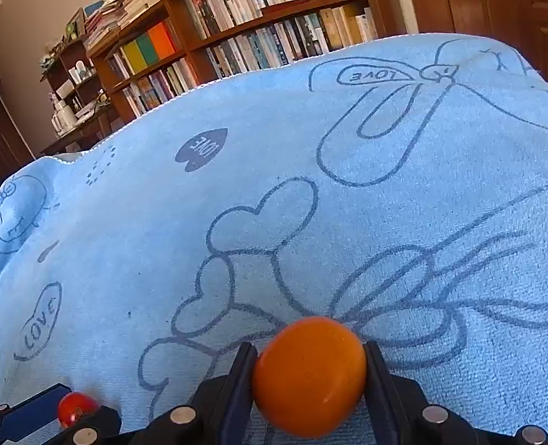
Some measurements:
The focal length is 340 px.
The camera is separated from the point at <535, 234> by 129 mm.
In the real scene, the point at <72, 238> and the point at <535, 234> are separated by 394 mm, point to point.
Checking the point at <62, 110> against the point at <381, 360>, the one with less depth is the point at <381, 360>.
